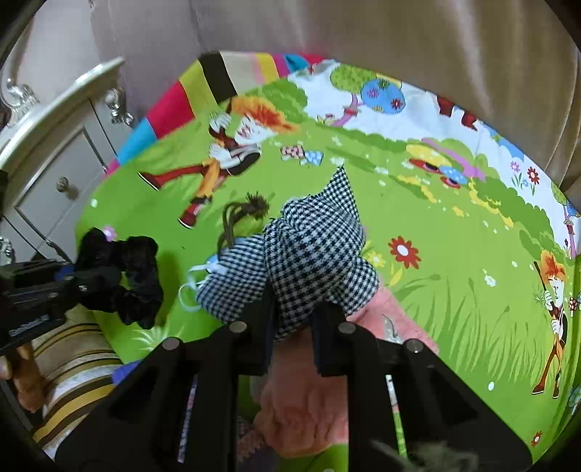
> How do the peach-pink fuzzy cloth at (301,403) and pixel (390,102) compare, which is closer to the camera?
The peach-pink fuzzy cloth at (301,403)
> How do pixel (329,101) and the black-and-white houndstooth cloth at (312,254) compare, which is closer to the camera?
The black-and-white houndstooth cloth at (312,254)
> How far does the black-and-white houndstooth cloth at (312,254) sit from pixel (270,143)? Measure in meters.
0.263 meters
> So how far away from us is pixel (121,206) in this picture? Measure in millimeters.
216 millimeters
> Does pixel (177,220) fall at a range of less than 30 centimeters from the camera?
Yep
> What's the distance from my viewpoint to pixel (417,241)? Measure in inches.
8.6 inches
